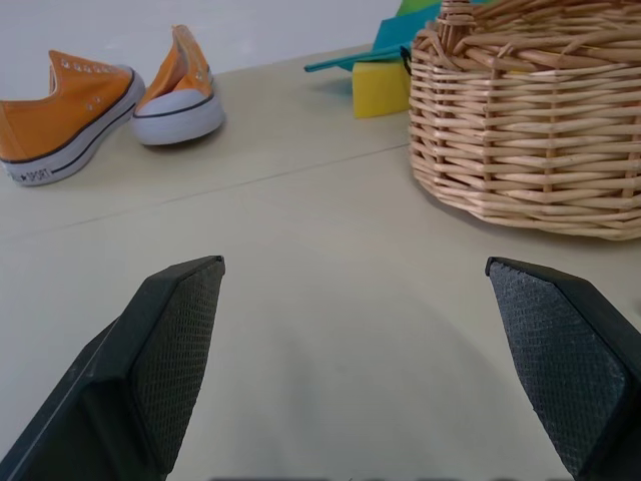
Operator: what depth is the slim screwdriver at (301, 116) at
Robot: not found
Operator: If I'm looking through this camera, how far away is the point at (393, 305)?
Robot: 20.0 cm
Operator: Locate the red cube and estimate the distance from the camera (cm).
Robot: not visible
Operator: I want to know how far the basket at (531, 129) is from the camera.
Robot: 19.8 cm
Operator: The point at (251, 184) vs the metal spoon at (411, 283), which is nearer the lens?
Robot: metal spoon not visible
